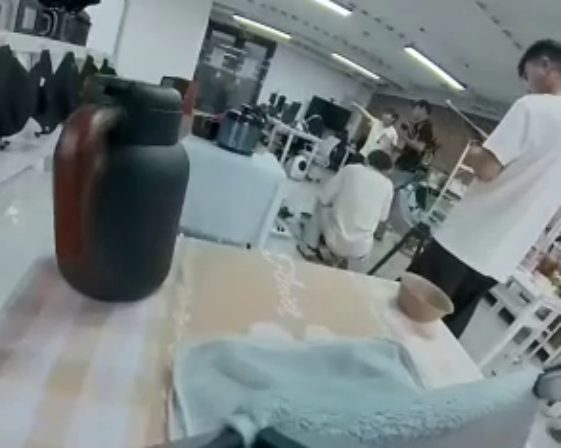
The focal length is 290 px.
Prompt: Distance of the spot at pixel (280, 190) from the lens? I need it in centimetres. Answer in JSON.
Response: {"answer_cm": 172.1}

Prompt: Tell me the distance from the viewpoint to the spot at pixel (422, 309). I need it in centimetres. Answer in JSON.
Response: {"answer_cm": 47.8}

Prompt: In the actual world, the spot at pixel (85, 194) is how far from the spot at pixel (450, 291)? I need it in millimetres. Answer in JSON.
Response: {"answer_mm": 1004}

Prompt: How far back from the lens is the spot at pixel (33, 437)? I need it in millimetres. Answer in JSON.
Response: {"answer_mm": 122}

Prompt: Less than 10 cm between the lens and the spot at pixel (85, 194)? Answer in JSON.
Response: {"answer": false}

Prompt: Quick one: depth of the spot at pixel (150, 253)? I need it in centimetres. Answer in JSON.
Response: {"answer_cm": 27.5}

